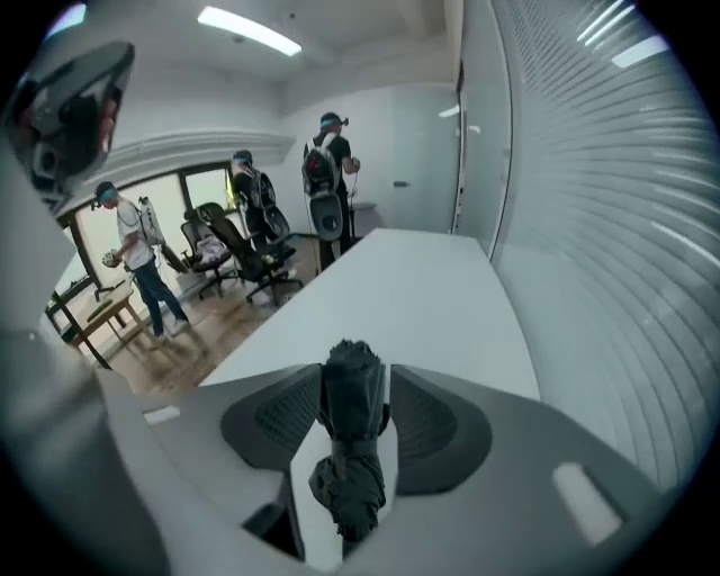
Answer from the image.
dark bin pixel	not in view
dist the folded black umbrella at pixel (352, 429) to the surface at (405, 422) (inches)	2.0
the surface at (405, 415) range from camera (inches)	3.1
